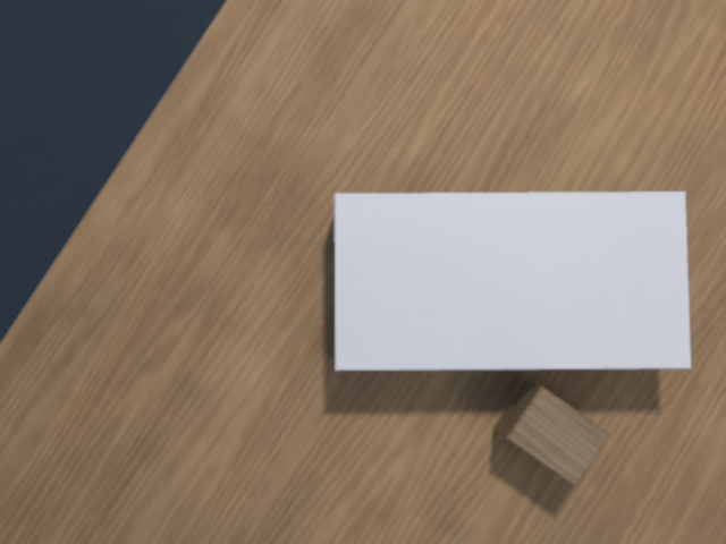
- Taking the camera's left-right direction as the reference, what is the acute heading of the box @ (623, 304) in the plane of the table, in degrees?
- Approximately 0°.
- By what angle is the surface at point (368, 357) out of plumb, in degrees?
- Approximately 90°.
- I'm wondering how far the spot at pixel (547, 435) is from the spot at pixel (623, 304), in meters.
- Approximately 0.082 m.
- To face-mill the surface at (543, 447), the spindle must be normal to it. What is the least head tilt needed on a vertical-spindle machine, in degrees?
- Approximately 0°.
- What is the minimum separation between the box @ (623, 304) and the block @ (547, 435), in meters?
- Approximately 0.009 m.
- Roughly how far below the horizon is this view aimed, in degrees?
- Approximately 87°.
